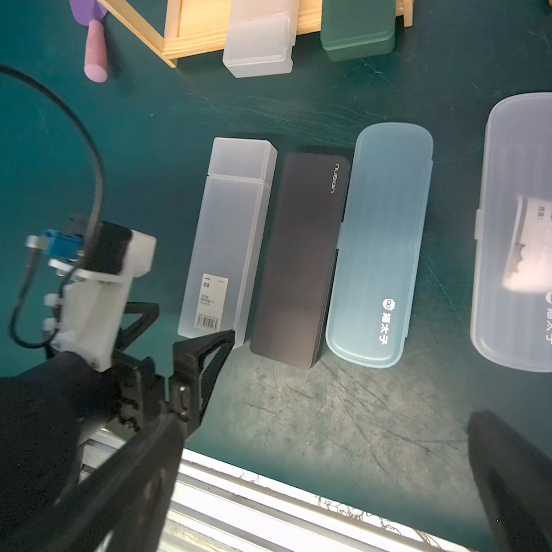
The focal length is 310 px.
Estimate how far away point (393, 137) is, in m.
0.30
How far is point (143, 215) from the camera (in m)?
0.40
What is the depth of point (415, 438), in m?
0.28
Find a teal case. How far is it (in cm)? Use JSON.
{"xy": [381, 231], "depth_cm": 29.6}
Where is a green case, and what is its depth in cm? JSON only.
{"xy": [356, 21], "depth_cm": 29.2}
